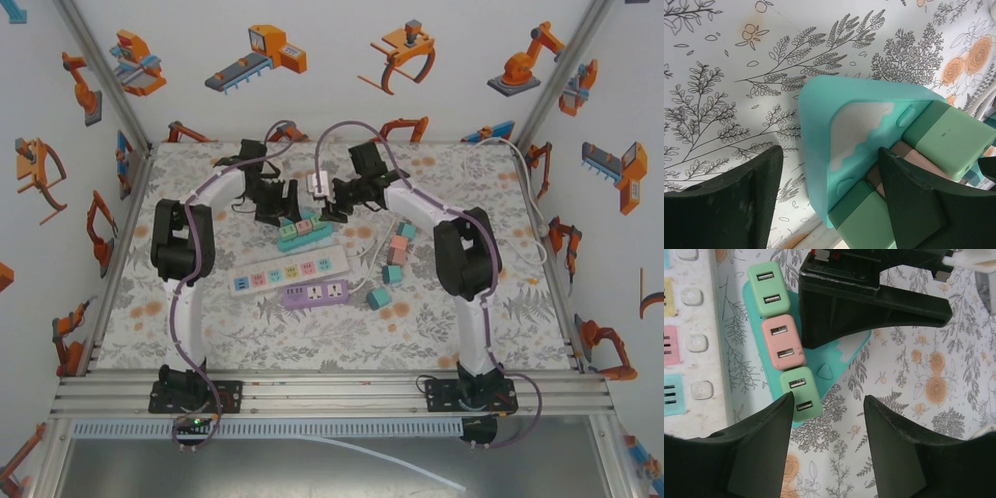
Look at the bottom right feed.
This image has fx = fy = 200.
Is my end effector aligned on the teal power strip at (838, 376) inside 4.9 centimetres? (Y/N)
Y
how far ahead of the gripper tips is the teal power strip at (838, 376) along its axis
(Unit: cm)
Looks like 4.7 centimetres.
